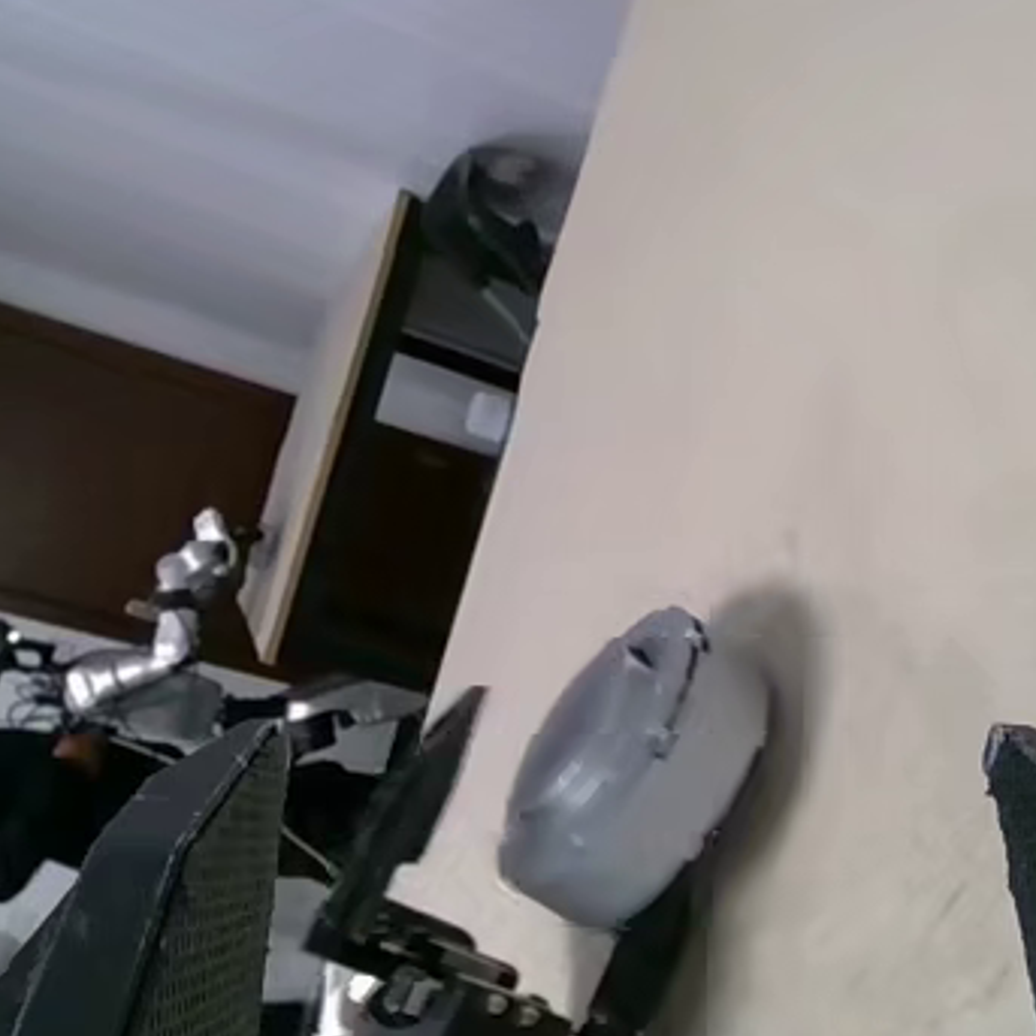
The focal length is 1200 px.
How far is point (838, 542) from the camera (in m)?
0.315
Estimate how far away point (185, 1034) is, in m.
0.076
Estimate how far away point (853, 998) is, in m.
0.257
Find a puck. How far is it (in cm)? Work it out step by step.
Pixel: (623, 756)
Opposite edges: (544, 903), (715, 647)
Size in pixels = √((715 - 544)² + (903 - 647)²) = 308 px
Real size ≈ 8.7 cm
Depth = focal length · real size / size in pixels = 1200 · 8.7 / 308 = 33.9 cm
